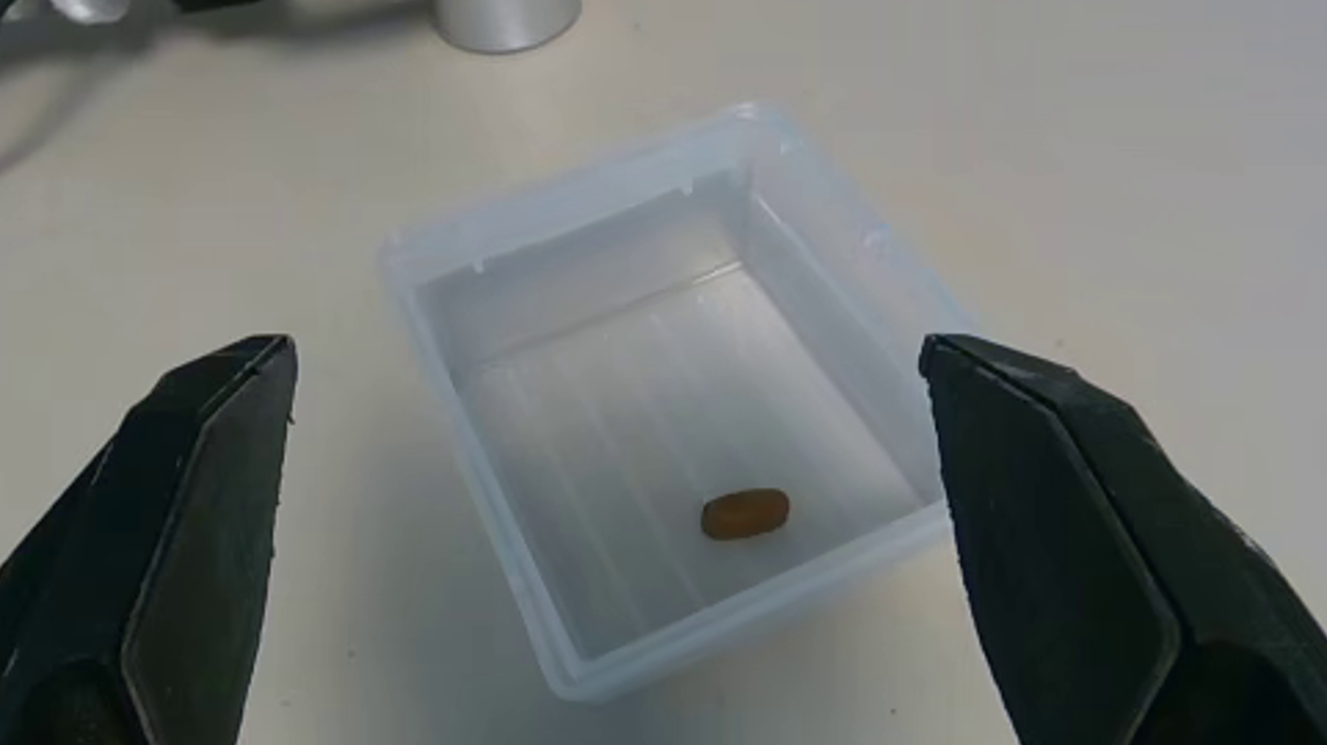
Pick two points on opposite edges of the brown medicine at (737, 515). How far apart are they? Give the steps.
True size ≈ 2.0 cm
Endpoints: (703, 520), (790, 508)
Apparent size = √((790 - 703)² + (520 - 508)²) = 88 px
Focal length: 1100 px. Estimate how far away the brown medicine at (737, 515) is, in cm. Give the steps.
Distance = focal length · true size / apparent size = 1100 · 2.0 / 88 = 25.0 cm
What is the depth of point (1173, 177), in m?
0.30
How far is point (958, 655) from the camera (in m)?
0.22
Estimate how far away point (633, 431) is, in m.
0.27
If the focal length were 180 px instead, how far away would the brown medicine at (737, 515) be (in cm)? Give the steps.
Distance = focal length · true size / apparent size = 180 · 2.0 / 88 = 4.1 cm
